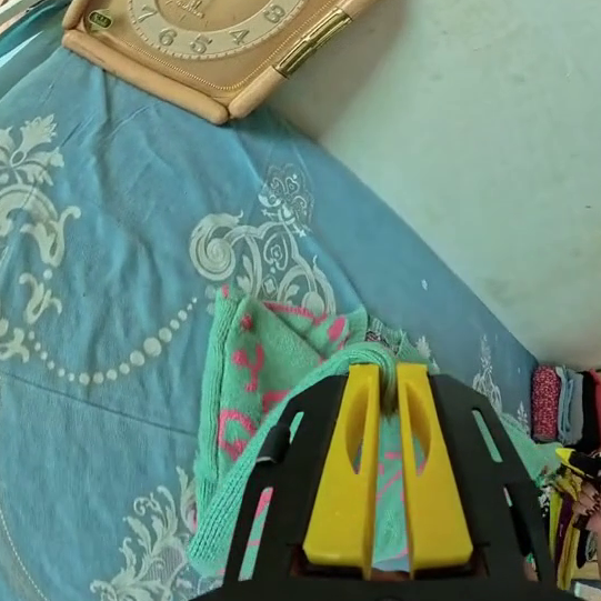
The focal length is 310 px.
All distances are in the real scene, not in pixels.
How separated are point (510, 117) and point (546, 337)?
113.4 cm

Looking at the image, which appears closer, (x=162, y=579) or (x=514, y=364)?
(x=162, y=579)

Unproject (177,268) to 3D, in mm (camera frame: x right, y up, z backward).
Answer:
(-156, 45, -394)

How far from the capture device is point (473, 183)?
646mm

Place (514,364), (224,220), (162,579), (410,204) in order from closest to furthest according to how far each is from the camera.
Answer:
(162,579) < (224,220) < (410,204) < (514,364)

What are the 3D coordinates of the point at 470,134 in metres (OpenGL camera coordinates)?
(0.317, 0.364, -0.548)

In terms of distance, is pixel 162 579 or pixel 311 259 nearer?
pixel 162 579

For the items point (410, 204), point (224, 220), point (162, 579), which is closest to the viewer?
point (162, 579)

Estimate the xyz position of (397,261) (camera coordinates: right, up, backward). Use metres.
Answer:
(0.217, 0.095, -0.700)

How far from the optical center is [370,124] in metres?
0.597

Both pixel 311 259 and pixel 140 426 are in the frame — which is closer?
pixel 140 426

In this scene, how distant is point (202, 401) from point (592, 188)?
901mm

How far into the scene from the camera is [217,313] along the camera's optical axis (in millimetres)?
372

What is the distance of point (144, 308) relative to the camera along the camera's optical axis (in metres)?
0.354

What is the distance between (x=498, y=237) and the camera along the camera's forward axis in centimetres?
75.9

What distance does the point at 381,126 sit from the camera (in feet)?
1.948

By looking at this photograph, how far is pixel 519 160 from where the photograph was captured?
0.551 m

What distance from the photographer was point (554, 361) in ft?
4.400

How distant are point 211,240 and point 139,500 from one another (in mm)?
327

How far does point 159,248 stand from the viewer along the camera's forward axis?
1.266ft

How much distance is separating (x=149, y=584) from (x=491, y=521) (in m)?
0.373

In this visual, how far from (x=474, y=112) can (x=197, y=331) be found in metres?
0.620
